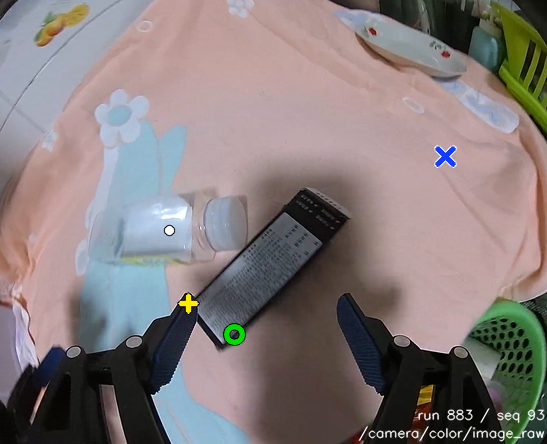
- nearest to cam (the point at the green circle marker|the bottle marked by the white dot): point at the green circle marker
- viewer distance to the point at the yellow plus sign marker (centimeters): 9.6
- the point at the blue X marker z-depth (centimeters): 16.1
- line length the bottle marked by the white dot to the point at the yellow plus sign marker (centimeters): 13.0
